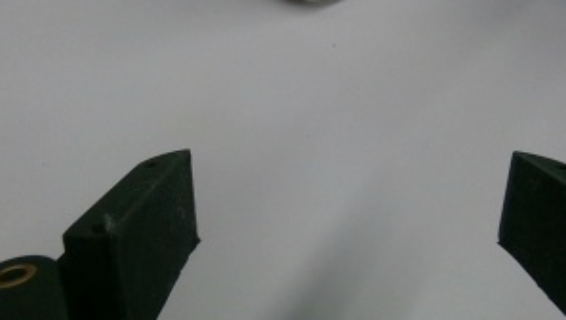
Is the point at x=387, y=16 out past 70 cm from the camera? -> Nope
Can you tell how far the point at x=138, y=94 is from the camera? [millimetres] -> Roughly 206 mm
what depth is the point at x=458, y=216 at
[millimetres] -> Roughly 201 mm
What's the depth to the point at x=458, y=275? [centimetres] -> Roughly 18.4 cm
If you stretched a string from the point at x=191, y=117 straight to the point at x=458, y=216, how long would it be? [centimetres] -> Roughly 14.1 cm
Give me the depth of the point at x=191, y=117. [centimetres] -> Roughly 20.5 cm
